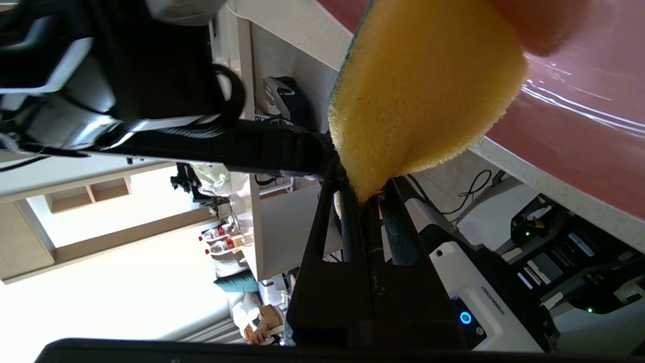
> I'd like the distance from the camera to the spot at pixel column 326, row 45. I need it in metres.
0.594
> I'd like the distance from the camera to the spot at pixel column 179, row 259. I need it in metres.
3.641
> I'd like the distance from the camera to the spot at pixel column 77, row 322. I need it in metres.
3.314
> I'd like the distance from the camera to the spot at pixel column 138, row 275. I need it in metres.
3.455
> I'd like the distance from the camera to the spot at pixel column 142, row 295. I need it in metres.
3.559
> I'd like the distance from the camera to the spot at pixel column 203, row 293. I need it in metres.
3.947
